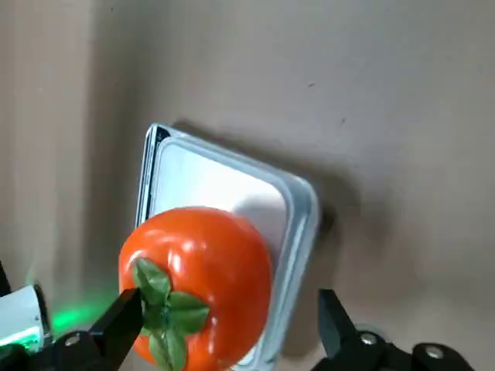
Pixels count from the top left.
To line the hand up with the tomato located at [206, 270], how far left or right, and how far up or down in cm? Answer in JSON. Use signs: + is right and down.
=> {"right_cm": -1.1, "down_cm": -1.8}
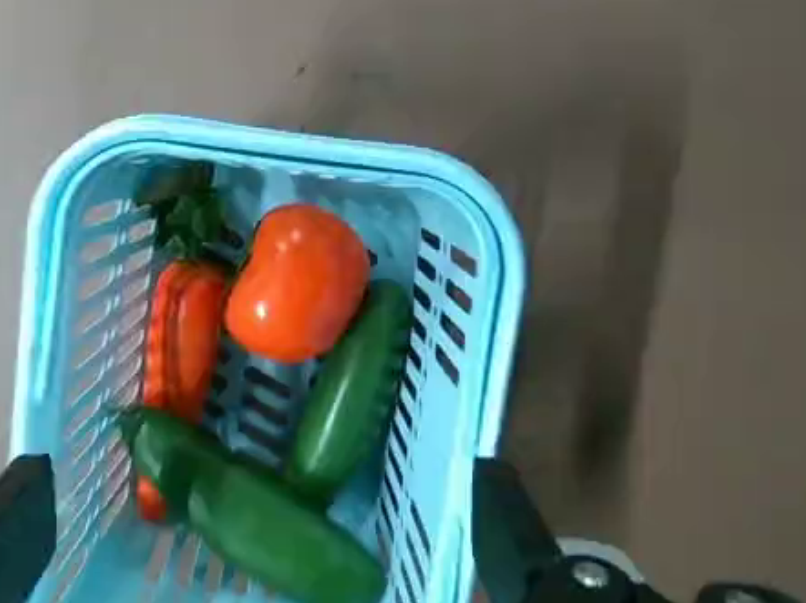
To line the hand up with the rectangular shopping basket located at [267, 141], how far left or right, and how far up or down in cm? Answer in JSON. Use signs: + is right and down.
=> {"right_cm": -0.7, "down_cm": -6.9}
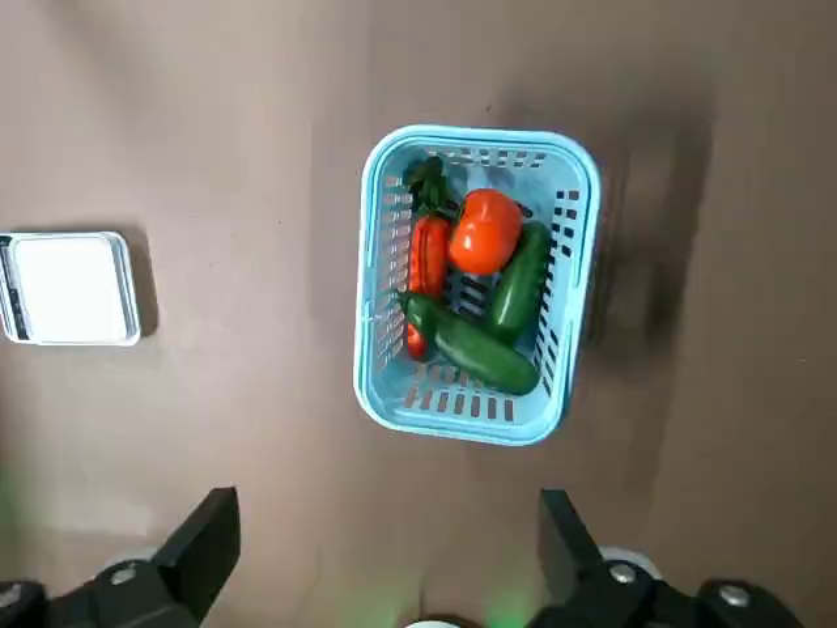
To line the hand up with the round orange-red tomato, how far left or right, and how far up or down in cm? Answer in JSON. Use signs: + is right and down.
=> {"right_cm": 7.1, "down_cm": -9.8}
